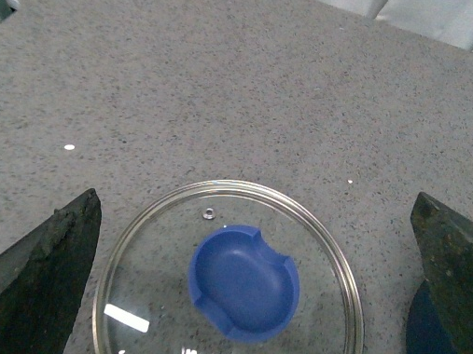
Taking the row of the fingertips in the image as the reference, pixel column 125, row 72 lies above it.
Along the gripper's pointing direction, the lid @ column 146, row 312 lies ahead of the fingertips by 6.4 centimeters.
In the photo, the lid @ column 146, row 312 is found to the left of the gripper.
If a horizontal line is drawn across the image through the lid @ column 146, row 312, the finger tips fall above it.
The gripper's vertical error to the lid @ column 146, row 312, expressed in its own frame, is 14.1 centimeters down.
